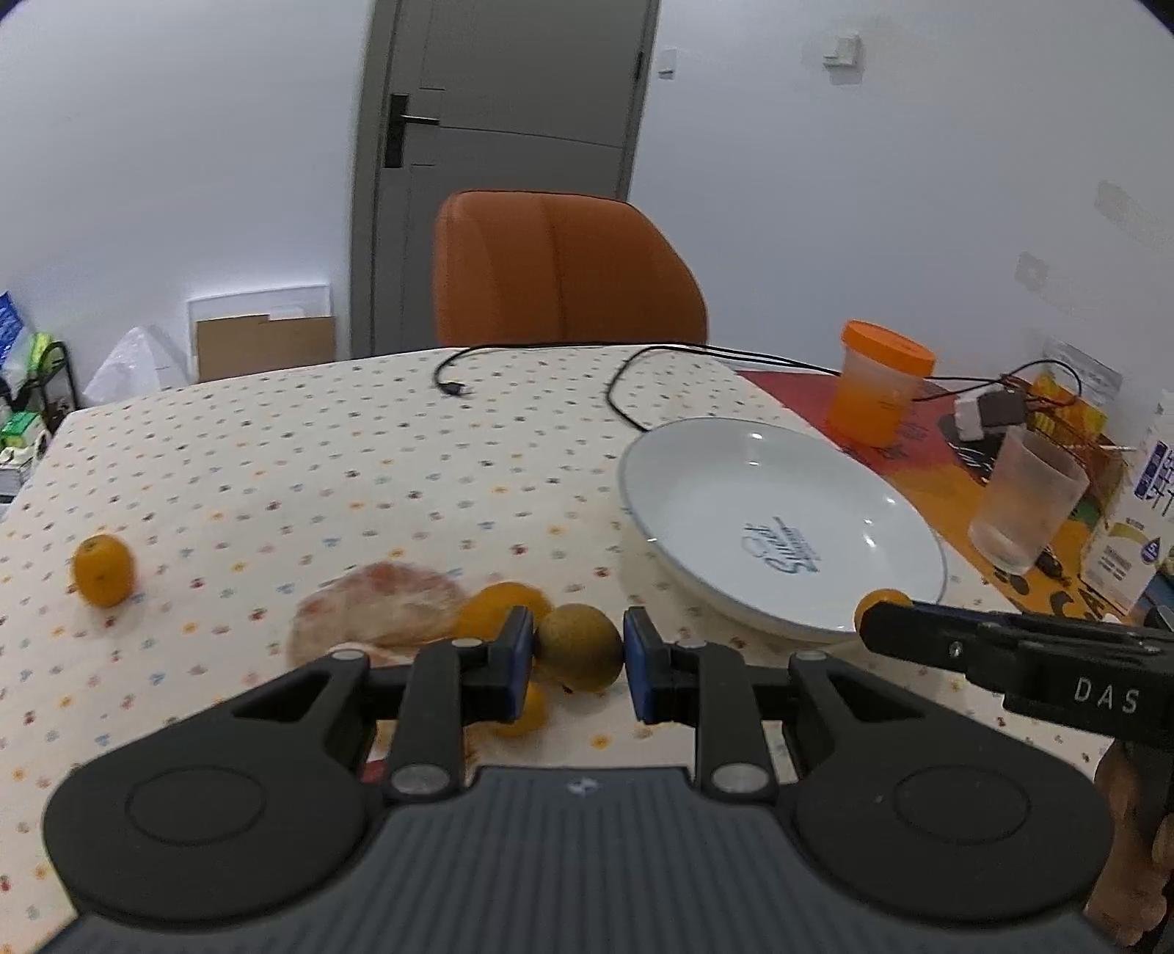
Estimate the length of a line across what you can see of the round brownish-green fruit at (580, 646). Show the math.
Actual size ~ 2.0 cm
Opposite edges: (551, 676), (608, 619)
Size in the image = sqrt((608 - 551)**2 + (676 - 619)**2) = 81 px
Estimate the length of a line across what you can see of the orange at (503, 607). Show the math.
Actual size ~ 3.9 cm
Opposite edges: (454, 625), (544, 594)
Size in the image = sqrt((544 - 454)**2 + (625 - 594)**2) = 95 px
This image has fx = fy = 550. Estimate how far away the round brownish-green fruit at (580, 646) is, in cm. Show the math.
Distance = focal length * actual size / size in the image = 550 * 2.0 / 81 = 13.6 cm
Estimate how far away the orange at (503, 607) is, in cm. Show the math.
Distance = focal length * actual size / size in the image = 550 * 3.9 / 95 = 22.6 cm
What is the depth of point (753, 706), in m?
0.078
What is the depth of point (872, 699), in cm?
7.8
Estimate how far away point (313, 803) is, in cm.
5.1
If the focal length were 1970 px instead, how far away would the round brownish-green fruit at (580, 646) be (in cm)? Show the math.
Distance = focal length * actual size / size in the image = 1970 * 2.0 / 81 = 48.6 cm
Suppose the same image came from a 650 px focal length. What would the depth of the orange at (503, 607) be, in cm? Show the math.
Distance = focal length * actual size / size in the image = 650 * 3.9 / 95 = 26.7 cm
